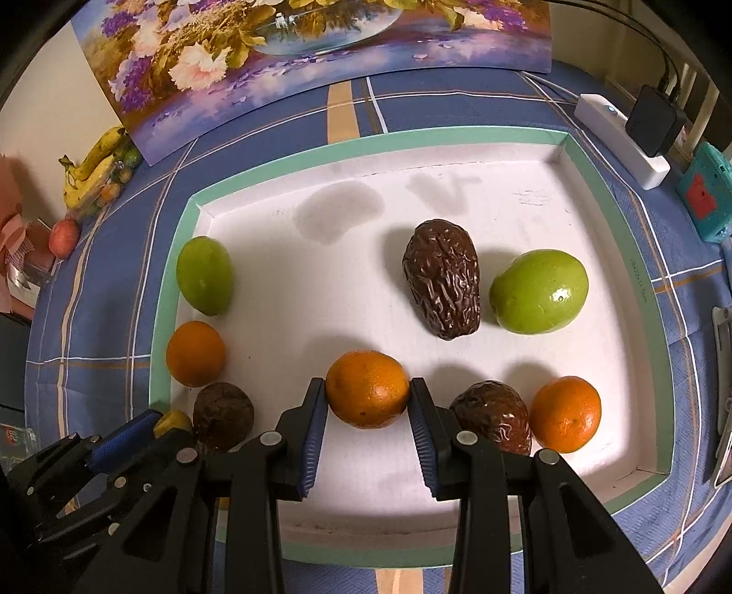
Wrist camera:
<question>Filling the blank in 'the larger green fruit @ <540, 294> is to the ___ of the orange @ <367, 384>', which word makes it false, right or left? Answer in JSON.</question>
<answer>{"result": "left"}</answer>
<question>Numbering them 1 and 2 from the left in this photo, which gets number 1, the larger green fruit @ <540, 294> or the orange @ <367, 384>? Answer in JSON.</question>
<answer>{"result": "the orange"}</answer>
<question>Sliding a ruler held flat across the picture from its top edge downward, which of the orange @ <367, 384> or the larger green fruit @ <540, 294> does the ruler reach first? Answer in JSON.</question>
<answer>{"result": "the larger green fruit"}</answer>
